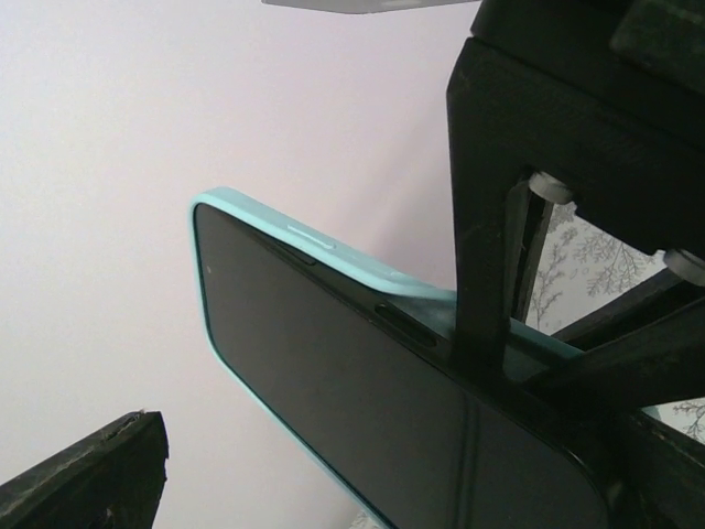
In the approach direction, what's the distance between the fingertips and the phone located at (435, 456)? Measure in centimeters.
0.8

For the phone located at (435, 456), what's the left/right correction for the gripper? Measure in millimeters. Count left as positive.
-14

